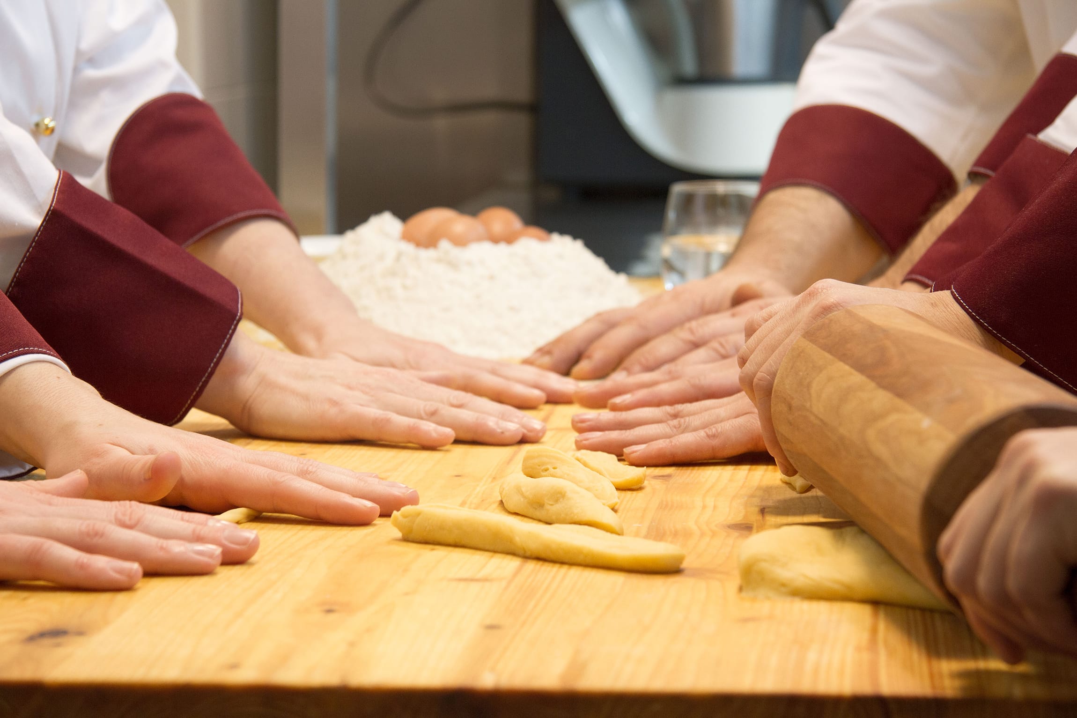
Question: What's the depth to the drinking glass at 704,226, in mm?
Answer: about 1281mm

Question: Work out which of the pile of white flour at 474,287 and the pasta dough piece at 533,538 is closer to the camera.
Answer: the pasta dough piece

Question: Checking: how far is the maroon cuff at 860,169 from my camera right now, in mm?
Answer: about 1187mm

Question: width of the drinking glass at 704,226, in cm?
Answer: about 7.2cm

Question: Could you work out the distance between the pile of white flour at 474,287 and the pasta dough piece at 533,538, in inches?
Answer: about 19.1in

